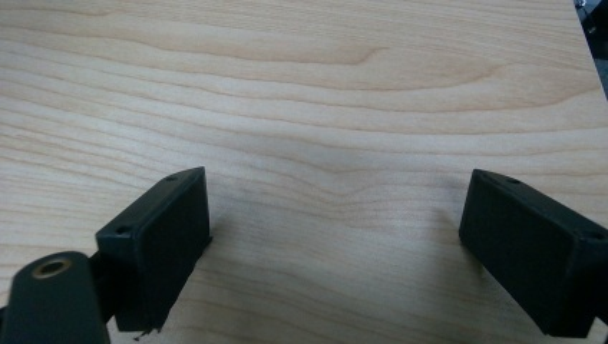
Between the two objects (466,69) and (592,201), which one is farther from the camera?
(466,69)

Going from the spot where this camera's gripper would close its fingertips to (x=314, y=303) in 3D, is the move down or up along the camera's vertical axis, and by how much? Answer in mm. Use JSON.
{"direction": "down", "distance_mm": 32}

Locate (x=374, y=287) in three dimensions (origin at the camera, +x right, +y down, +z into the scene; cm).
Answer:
(2.1, 3.5, 9.3)

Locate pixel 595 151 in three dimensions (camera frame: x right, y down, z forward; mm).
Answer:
(107, -7, 113)

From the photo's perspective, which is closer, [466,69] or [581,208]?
[581,208]

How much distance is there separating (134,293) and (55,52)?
138 millimetres

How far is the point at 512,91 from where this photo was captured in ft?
0.41

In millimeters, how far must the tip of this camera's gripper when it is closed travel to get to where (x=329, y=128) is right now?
24

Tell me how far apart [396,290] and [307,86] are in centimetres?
8.3

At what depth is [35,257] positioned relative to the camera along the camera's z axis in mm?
98

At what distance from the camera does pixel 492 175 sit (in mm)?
81

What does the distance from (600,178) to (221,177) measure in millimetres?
133

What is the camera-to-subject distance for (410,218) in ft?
0.34

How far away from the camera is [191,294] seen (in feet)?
0.30

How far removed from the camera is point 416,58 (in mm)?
136

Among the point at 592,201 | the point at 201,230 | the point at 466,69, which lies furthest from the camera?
the point at 466,69

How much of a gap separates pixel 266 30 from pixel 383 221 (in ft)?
0.34

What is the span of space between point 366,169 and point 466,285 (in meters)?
0.05

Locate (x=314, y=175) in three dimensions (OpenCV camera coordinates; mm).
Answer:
(4, 1, 110)

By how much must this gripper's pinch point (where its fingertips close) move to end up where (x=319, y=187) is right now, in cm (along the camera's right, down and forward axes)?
(-0.3, -0.1, -0.4)

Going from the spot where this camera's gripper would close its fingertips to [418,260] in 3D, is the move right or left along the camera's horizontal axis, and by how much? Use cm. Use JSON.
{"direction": "right", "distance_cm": 2.7}

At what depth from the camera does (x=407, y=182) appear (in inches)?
4.26

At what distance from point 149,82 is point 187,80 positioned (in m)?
0.02

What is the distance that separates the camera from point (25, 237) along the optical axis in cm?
10.1

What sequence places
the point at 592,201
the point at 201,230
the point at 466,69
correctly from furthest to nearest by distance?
the point at 466,69 > the point at 592,201 > the point at 201,230

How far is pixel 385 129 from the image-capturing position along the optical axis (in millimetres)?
119
